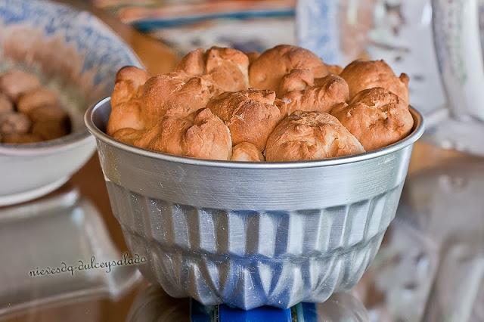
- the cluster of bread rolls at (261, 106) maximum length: 8in
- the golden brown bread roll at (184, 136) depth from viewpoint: 25in
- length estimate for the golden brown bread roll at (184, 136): 3in
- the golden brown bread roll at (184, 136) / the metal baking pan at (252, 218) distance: 3in
